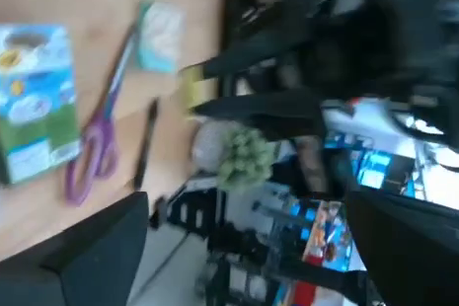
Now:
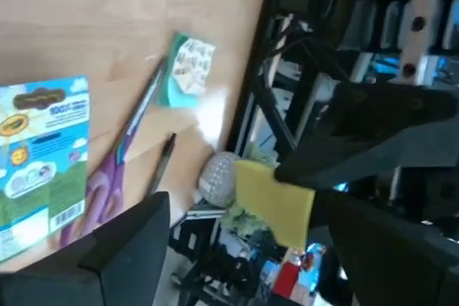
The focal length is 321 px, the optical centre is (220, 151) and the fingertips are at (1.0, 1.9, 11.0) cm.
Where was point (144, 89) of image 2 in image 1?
[121, 50]
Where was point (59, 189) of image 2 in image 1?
[54, 124]
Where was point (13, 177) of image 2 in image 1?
[14, 105]
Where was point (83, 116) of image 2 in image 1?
[66, 60]
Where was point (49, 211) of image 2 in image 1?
[48, 144]
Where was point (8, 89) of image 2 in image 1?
[1, 28]
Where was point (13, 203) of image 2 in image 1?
[17, 130]
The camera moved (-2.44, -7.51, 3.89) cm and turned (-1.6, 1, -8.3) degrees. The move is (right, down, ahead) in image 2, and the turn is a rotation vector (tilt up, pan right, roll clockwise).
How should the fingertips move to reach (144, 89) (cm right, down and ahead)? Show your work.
Same point in image 1: (121, 50)
Lens distortion: small
Without the rotation = (121, 50) rotated by (1.6, -1, 8.3) degrees = (130, 26)
Shift in y = 26 − 89 = -63 px
Pixels from centre = 26 − 151 = -125 px
Depth = (focal length × move down − pixels from centre × move ahead) ÷ shift = (321 × (-7.51) − (-125) × 3.89) ÷ (-63) = (-2410.71 − (-486.25)) ÷ (-63) = -1924.46 ÷ (-63) = 30.5 cm
Right of the camera = (x − centre x) × depth ÷ focal length = (144 − 220) × 30.5 ÷ 321 = -7.2 cm
Down from the camera = (y − centre y) × depth ÷ focal length = (89 − 151) × 30.5 ÷ 321 = -5.9 cm
From the fingertips = (right, down, depth) − fingertips = (-7.2, -5.9, 30.5) − (1.0, 1.9, 11.0) = (-8.2, -7.8, 19.5) cm
Between the fingers? no
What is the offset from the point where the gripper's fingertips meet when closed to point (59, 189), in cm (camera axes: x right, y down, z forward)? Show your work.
Same point in image 1: (54, 124)
Lens distortion: small
Without the rotation = (54, 124) rotated by (1.6, -1, 8.3) degrees = (53, 90)
Shift in y = 90 − 189 = -99 px
Pixels from centre = 90 − 151 = -61 px
Depth = (focal length × move down − pixels from centre × move ahead) ÷ shift = (321 × (-7.51) − (-61) × 3.89) ÷ (-99) = (-2410.71 − (-237.29)) ÷ (-99) = -2173.42 ÷ (-99) = 22.0 cm
Right of the camera = (x − centre x) × depth ÷ focal length = (59 − 220) × 22.0 ÷ 321 = -11.0 cm
Down from the camera = (y − centre y) × depth ÷ focal length = (189 − 151) × 22.0 ÷ 321 = 2.6 cm
From the fingertips = (right, down, depth) − fingertips = (-11.0, 2.6, 22.0) − (1.0, 1.9, 11.0) = (-12.0, 0.7, 11.0) cm
Between the fingers? no
